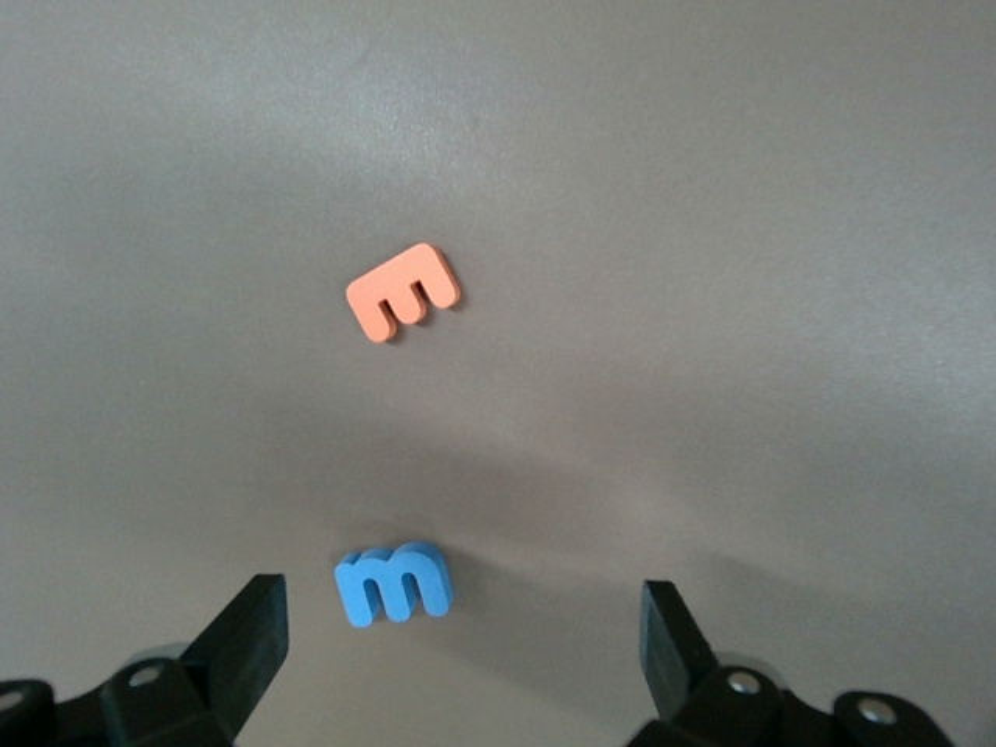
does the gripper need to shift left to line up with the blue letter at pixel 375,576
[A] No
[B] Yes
[B] Yes

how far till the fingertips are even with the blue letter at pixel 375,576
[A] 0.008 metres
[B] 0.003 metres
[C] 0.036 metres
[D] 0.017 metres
[C] 0.036 metres

